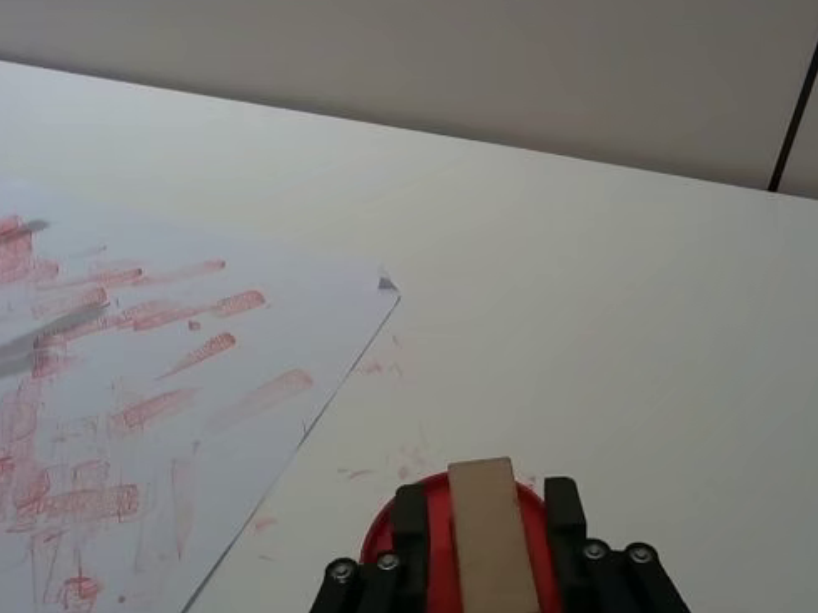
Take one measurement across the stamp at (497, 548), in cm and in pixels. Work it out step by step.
Actual size ≈ 1.6 cm
Edges: (459, 553), (527, 546)
Size in the image = √((527 − 459)² + (553 − 546)²) = 68 px
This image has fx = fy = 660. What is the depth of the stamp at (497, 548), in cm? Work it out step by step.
Distance = focal length × actual size ÷ size in the image = 660 × 1.6 ÷ 68 = 15.5 cm
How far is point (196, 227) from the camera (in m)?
0.338
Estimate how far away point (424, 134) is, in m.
0.410
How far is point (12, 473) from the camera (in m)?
0.237
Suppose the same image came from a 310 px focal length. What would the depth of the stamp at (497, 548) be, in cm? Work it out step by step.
Distance = focal length × actual size ÷ size in the image = 310 × 1.6 ÷ 68 = 7.3 cm
